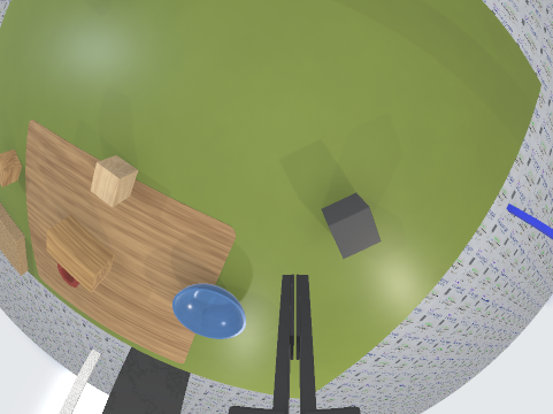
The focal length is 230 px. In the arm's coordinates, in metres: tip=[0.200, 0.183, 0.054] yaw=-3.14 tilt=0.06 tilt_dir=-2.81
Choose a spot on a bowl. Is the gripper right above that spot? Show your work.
Bowl: pixel (209, 311)
Going straight down, the gripper lands at: (287, 195)
Error right in the picture ~ -0.107 m
Error up in the picture ~ -0.159 m
Picture right, in the arm's axes = (cos(yaw), sin(yaw)) = (cos(-3.14), sin(-3.14)) = (-1.000, -0.002)
Picture up, in the arm's axes = (-sin(yaw), cos(yaw)) = (0.002, -1.000)
Move = error right * picture right + error up * picture up = -0.107 * (-1.000, -0.002) + (-0.159) * (0.002, -1.000) = (0.107, 0.159) m
New position = tip + move = (0.200, 0.183) + (0.107, 0.159) = (0.307, 0.342) m
Distance to move = sqrt(0.107**2 + 0.159**2) = 0.192 m
Lined up (within 0.02 m)? 0.192 >= 0.02, so no
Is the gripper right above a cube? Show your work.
Cube: pixel (351, 224)
Going straight down, the gripper lands at: (287, 195)
Error right in the picture ~ 0.054 m
Error up in the picture ~ -0.014 m
Picture right, in the arm's axes = (cos(yaw), sin(yaw)) = (cos(-3.14), sin(-3.14)) = (-1.000, -0.002)
Picture up, in the arm's axes = (-sin(yaw), cos(yaw)) = (0.002, -1.000)
Move = error right * picture right + error up * picture up = 0.054 * (-1.000, -0.002) + (-0.014) * (0.002, -1.000) = (-0.054, 0.014) m
New position = tip + move = (0.200, 0.183) + (-0.054, 0.014) = (0.146, 0.197) m
Distance to move = sqrt((-0.054)**2 + 0.014**2) = 0.056 m
Lined up (within 0.02 m)? 0.056 >= 0.02, so no
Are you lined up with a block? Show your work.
Block: pixel (79, 252)
Going straight down, the gripper lands at: (287, 195)
Error right in the picture ~ -0.262 m
Error up in the picture ~ -0.054 m
Picture right, in the arm's axes = (cos(yaw), sin(yaw)) = (cos(-3.14), sin(-3.14)) = (-1.000, -0.002)
Picture up, in the arm's axes = (-sin(yaw), cos(yaw)) = (0.002, -1.000)
Move = error right * picture right + error up * picture up = -0.262 * (-1.000, -0.002) + (-0.054) * (0.002, -1.000) = (0.262, 0.055) m
New position = tip + move = (0.200, 0.183) + (0.262, 0.055) = (0.462, 0.238) m
Distance to move = sqrt(0.262**2 + 0.055**2) = 0.268 m
Lined up (within 0.02 m)? 0.268 >= 0.02, so no
